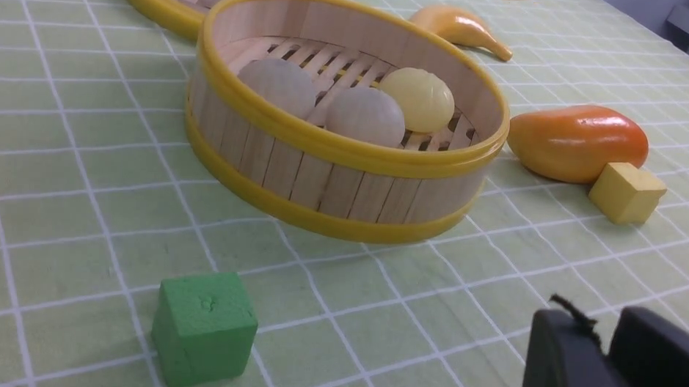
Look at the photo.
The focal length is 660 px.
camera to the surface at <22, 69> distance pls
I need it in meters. I'd estimate 0.435 meters.
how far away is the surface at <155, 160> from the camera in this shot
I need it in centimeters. Maybe 40.5 centimeters.
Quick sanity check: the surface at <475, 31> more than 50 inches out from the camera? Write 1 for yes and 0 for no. 0
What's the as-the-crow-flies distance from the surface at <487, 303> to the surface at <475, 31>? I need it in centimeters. I'd say 37.3 centimeters.
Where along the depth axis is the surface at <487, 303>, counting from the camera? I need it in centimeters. Close to 39.1 centimeters.
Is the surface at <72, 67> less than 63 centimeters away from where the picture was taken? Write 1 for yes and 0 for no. 1
